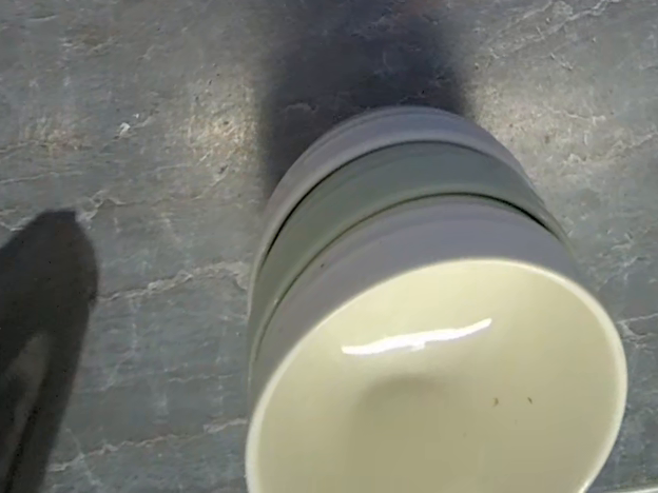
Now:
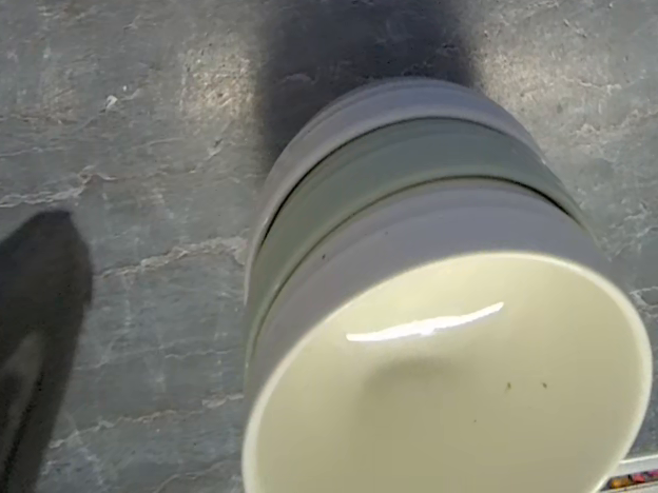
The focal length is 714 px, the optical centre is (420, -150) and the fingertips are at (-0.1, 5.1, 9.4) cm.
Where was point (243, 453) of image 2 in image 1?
[246, 467]
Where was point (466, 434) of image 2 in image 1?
[456, 450]
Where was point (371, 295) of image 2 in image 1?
[363, 300]
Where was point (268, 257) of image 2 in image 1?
[268, 275]
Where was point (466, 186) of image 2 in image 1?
[454, 202]
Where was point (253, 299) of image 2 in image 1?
[254, 318]
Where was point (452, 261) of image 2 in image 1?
[440, 267]
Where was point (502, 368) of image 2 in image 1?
[490, 383]
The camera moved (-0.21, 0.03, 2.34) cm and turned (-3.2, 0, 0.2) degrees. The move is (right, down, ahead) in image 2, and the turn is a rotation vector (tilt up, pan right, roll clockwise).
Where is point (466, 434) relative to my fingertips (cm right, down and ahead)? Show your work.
In image 1: (456, 450)
Lens distortion: small
Corrected for the turn = (456, 450) rotated by (3.2, 0, -0.2) degrees = (456, 385)
Disparity in y = 385 - 434 = -49 px
Pixels from centre = 385 - (-150) = 535 px
Depth = (focal length * move down - pixels from centre * move ahead) / disparity = (714 * 0.03 - 535 * 2.34) / (-49) = (21.42 - 1251.9) / (-49) = -1230.48 / (-49) = 25.1 cm
Right of the camera ~ 1.6 cm
Down from the camera ~ 19.3 cm
From the fingertips = (right, down, depth) - fingertips = (1.6, 19.3, 25.1) - (-0.1, 5.1, 9.4) = (1.7, 14.2, 15.7) cm
Between the fingers? no
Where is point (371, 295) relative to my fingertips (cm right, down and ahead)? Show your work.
In image 1: (363, 300)
Lens distortion: small
Corrected for the turn = (363, 300) rotated by (3.2, 0, -0.2) degrees = (366, 246)
Disparity in y = 246 - 295 = -49 px
Pixels from centre = 246 - (-150) = 396 px
Depth = (focal length * move down - pixels from centre * move ahead) / disparity = (714 * 0.03 - 396 * 2.34) / (-49) = (21.42 - 926.64) / (-49) = -905.22 / (-49) = 18.5 cm
Right of the camera ~ -1.3 cm
Down from the camera ~ 10.8 cm
From the fingertips = (right, down, depth) - fingertips = (-1.3, 10.8, 18.5) - (-0.1, 5.1, 9.4) = (-1.2, 5.7, 9.1) cm
Between the fingers? no
